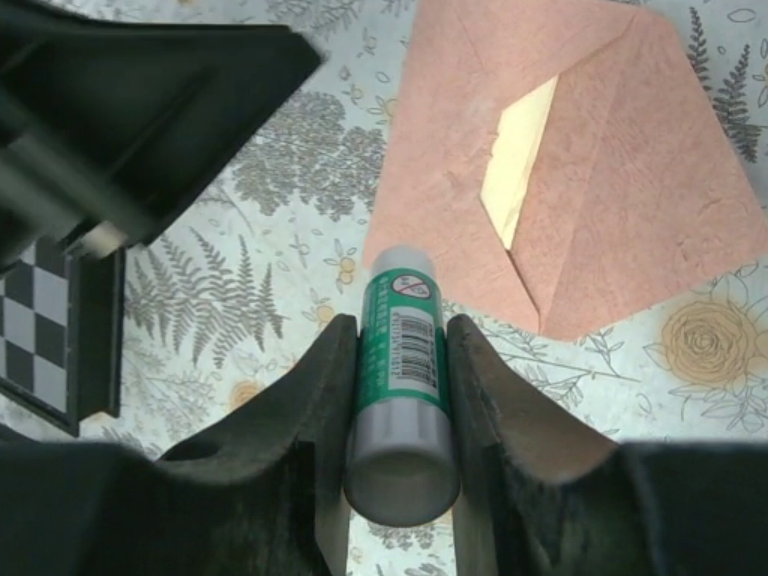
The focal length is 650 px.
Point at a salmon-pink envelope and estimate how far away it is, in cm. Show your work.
Location: (641, 215)
Edges: (392, 128), (760, 207)
Size in pixels = sqrt((760 - 392)^2 + (207 - 128)^2) = 376 px
Real size ≈ 18.3 cm
Distance from the camera = focal length * real size / size in pixels = 650 * 18.3 / 376 = 31.6 cm
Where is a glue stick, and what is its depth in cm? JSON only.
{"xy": [402, 467], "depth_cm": 10.7}
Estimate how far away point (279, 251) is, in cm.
40.7
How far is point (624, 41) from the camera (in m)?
0.292
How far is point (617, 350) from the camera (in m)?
0.322
